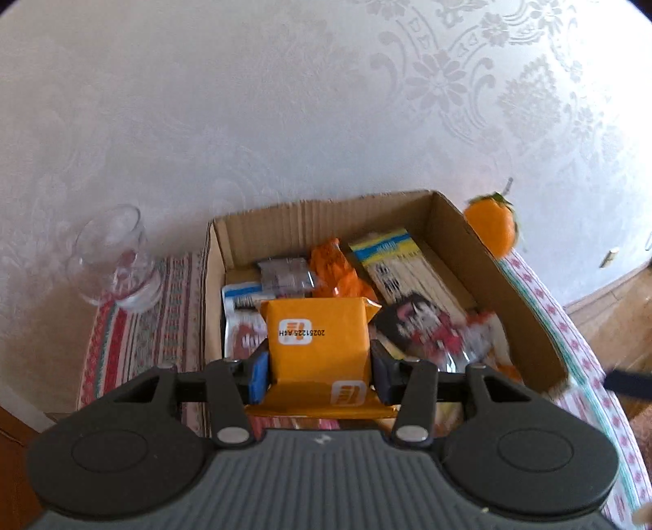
**Question:** Locate an open cardboard box with one point.
**Answer:** (x=505, y=285)

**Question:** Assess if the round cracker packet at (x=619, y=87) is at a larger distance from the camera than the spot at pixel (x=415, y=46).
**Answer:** I don't see a round cracker packet.

**Question:** What's the camera depth reading for the patterned tablecloth at (x=134, y=326)?
**Answer:** 0.273 meters

**Question:** is the spot at pixel (x=431, y=391) more distant from the lens than the spot at pixel (x=173, y=265)
**Answer:** nope

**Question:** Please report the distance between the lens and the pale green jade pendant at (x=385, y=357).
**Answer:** No pale green jade pendant in view, so I can't say.

**Question:** I'd like the distance from the camera to the orange snack packet at (x=320, y=338).
**Answer:** 0.129 meters

**Question:** Could you estimate how far the spot at pixel (x=284, y=247) is from the camera?
**Answer:** 0.317 meters

